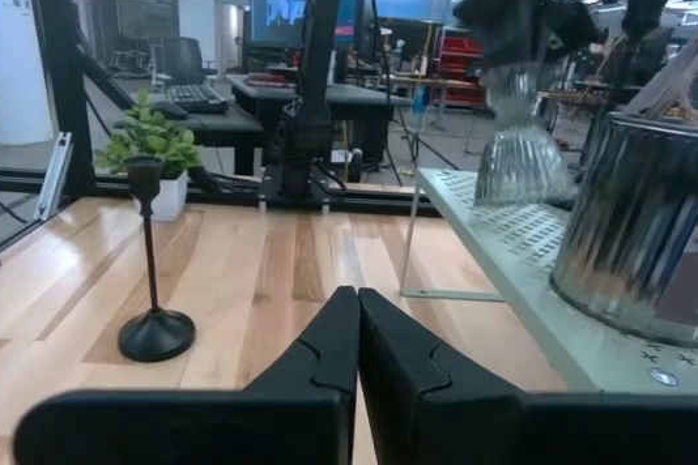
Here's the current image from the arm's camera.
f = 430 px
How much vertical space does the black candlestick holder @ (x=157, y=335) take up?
Its top is 16.8 cm up.

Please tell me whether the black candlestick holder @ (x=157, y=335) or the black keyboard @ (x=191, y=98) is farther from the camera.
The black keyboard, I'd say.

